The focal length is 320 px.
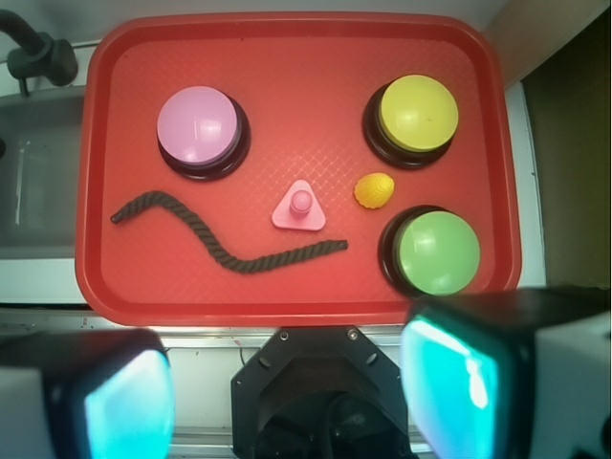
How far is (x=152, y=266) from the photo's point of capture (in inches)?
11.31

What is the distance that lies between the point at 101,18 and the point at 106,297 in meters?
0.276

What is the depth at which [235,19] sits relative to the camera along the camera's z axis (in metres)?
0.295

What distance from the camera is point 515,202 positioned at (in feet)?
0.924

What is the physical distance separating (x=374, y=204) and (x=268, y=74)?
16.3 centimetres

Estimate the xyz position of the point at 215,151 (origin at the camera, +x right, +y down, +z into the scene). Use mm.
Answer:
(-64, -70, 268)

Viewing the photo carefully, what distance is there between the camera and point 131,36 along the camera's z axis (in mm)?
297

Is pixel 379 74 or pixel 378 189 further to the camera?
pixel 379 74

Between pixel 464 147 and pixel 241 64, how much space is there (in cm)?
23.3

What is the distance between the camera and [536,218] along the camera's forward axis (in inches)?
11.95

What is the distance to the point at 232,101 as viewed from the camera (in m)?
0.276

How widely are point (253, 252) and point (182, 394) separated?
14.6cm

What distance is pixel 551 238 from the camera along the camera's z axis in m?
0.295

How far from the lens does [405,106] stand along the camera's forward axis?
266 mm

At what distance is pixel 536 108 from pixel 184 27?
0.366 metres

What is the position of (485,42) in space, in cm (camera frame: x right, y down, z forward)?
(19.5, -19.2, 29.5)

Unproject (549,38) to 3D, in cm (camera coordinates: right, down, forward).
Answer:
(21.2, -16.0, 22.9)

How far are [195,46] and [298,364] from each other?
31.3 cm

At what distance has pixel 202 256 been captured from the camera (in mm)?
289
